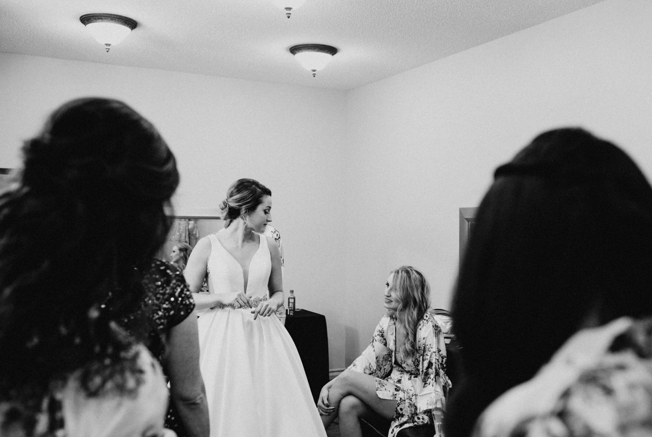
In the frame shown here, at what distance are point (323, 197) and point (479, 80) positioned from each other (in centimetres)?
180

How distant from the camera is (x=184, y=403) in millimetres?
1254

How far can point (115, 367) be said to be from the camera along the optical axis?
1.08 meters

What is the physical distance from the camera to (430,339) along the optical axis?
113 inches

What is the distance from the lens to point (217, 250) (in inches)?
107

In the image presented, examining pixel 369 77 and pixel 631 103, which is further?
pixel 369 77

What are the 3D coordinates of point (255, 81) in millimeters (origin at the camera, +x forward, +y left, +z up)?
(4629, 554, 1083)

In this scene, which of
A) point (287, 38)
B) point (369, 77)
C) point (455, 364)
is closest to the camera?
point (455, 364)

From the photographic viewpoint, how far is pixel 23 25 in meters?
3.27

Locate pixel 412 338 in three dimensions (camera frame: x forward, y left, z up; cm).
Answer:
(295, -43, -60)

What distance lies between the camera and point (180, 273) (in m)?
1.21

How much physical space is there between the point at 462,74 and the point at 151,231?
3.03 m

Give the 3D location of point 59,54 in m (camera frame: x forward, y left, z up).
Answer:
(3.86, 1.75, 1.08)

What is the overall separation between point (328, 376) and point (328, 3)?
2564mm

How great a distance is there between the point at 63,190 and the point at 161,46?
290 centimetres

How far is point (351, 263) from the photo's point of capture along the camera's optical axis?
16.4 ft

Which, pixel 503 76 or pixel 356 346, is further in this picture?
pixel 356 346

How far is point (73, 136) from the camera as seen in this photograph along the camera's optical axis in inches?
41.1

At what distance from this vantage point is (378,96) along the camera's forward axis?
4609mm

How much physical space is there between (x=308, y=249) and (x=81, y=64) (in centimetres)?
220

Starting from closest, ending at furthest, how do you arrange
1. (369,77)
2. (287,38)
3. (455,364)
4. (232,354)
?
(232,354), (455,364), (287,38), (369,77)

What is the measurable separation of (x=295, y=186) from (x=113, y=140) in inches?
148
